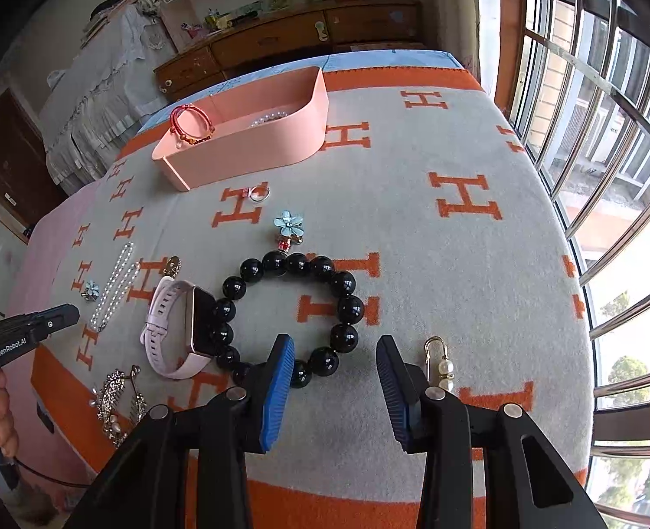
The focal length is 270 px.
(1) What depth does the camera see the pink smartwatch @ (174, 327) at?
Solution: roughly 169 millimeters
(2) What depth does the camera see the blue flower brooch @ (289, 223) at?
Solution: roughly 173 millimeters
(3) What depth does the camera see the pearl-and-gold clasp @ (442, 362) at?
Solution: roughly 119 millimeters
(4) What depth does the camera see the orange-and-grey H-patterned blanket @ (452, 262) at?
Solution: roughly 148 millimeters
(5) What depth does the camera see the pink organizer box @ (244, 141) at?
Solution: roughly 198 millimeters
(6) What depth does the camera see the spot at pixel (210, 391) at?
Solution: roughly 141 millimeters
